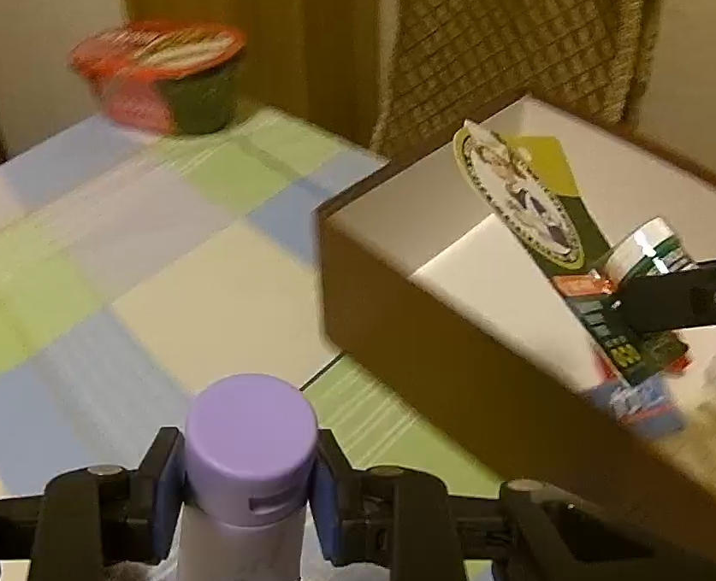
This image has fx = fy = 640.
Which is farther from the spot the photo was taken from, the surface at (388, 491) or the surface at (87, 560)? the surface at (388, 491)
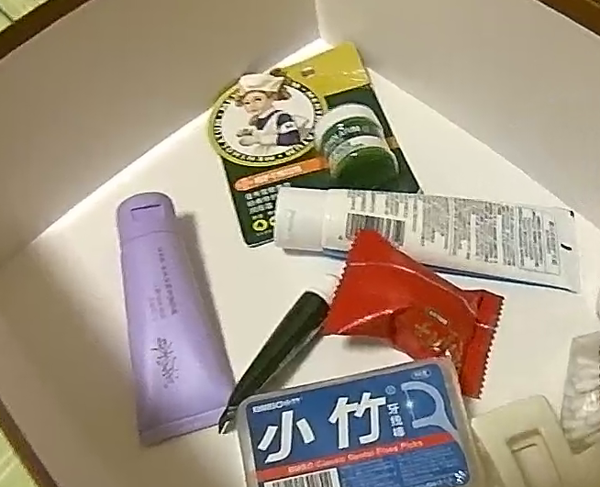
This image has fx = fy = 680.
Which is farther from the spot the photo was taken from, the surface at (208, 271) or the surface at (418, 296)? the surface at (208, 271)
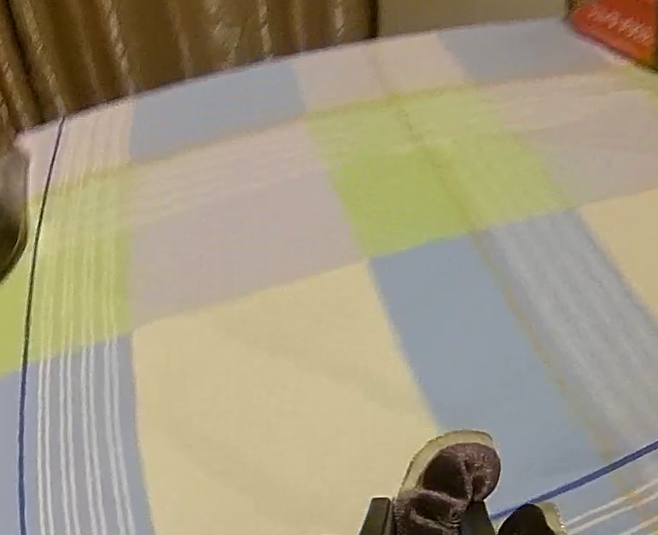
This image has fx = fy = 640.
Which is farther from the spot the photo was taken from, the surface at (195, 518) or the surface at (254, 1)? the surface at (254, 1)
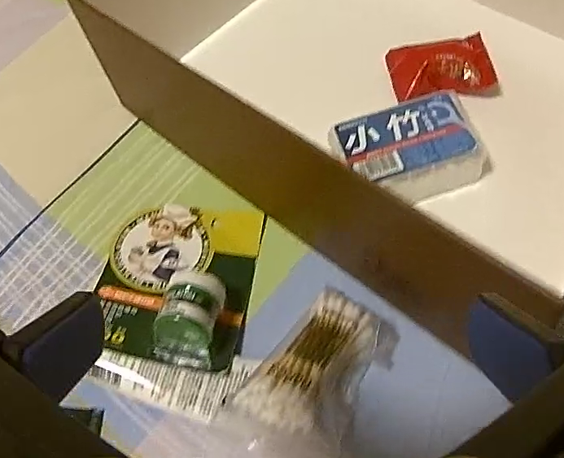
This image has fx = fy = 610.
Which is farther from the spot the photo was taken from, the surface at (400, 72) or the surface at (224, 293)? the surface at (400, 72)
